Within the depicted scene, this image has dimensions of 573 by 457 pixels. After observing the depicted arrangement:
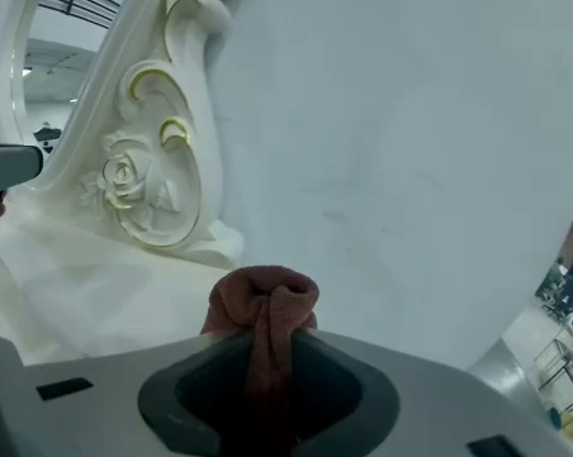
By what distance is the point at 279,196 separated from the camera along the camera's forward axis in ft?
0.571

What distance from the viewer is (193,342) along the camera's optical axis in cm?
7.4

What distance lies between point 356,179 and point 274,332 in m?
0.140

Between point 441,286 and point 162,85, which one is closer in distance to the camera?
point 162,85

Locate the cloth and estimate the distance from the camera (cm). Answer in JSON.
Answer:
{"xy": [265, 300], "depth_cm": 10.2}

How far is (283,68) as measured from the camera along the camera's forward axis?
130 mm

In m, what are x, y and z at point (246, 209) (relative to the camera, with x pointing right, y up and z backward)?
(-0.038, 0.018, -0.179)

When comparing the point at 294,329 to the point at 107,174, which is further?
the point at 107,174

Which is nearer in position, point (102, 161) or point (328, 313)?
point (102, 161)

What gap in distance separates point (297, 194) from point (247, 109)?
0.281 ft

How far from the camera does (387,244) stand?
0.620ft

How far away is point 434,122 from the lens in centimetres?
13.8

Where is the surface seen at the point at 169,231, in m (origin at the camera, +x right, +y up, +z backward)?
(-0.106, -0.002, -0.155)

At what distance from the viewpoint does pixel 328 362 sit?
6.8 cm

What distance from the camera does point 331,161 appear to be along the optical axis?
0.160 m

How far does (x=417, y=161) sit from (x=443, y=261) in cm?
12.8

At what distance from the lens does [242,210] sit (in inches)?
7.06

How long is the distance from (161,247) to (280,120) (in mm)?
159
